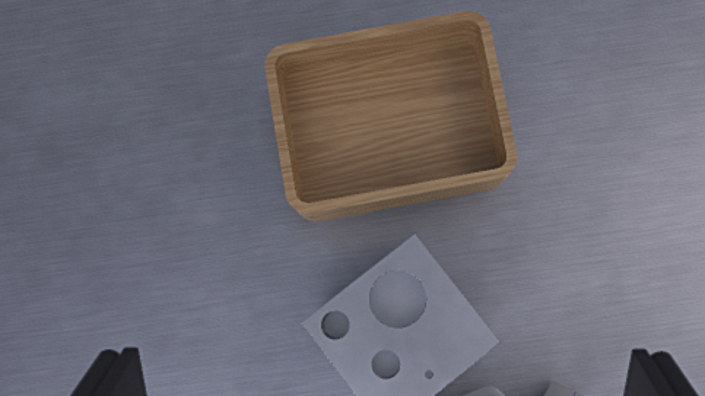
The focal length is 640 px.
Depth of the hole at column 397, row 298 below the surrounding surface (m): 0.009
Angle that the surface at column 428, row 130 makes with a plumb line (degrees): 90
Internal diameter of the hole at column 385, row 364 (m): 0.018
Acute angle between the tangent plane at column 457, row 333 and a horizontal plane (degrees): 0
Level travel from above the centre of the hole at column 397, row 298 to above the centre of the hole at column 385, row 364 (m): 0.041
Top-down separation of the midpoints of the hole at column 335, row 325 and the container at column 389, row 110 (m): 0.151
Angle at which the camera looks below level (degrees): 80
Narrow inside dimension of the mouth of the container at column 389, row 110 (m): 0.109
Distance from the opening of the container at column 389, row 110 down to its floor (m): 0.038
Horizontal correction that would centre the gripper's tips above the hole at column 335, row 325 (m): 0.038
